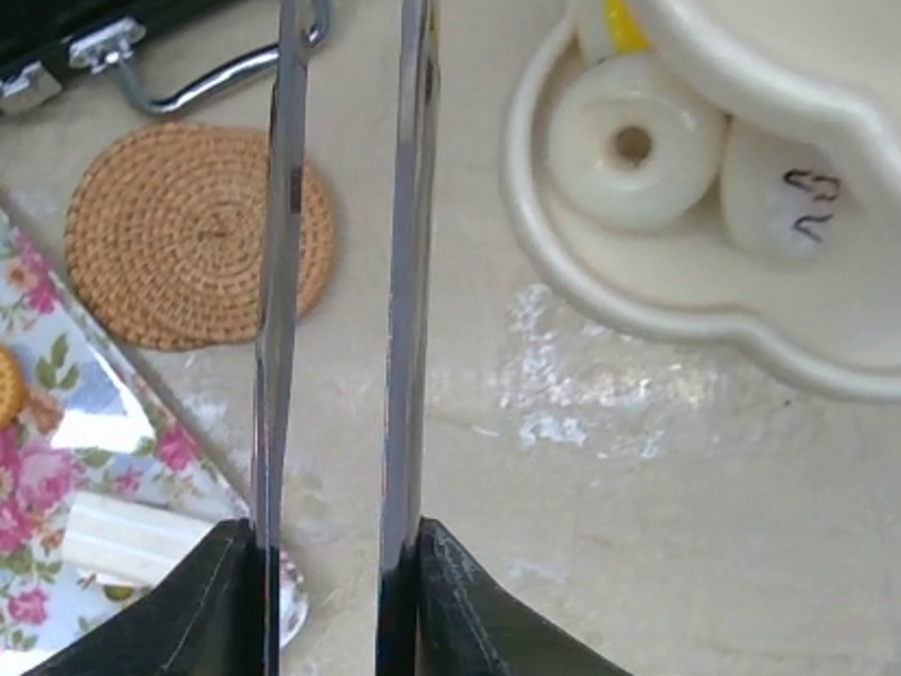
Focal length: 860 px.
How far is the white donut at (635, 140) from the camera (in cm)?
35.0
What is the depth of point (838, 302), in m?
0.37
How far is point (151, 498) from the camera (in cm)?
40.1
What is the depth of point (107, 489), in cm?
40.2
